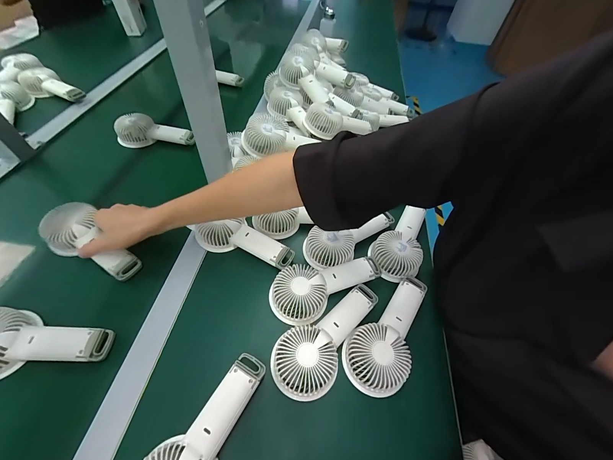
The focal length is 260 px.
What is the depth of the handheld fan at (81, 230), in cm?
42.8
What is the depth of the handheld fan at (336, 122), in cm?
58.7
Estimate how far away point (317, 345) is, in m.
0.345
